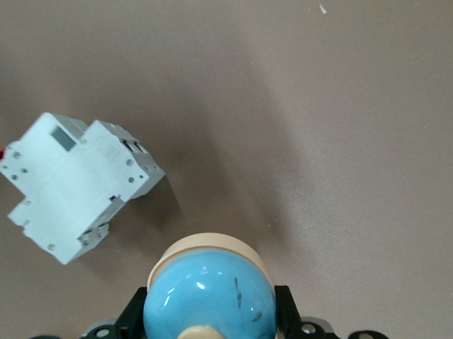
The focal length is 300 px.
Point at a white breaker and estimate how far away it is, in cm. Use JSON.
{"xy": [77, 185], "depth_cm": 16.7}
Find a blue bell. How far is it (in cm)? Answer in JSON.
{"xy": [210, 308], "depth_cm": 11.5}
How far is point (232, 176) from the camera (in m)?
0.198
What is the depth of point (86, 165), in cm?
16.5
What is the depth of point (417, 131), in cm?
19.0
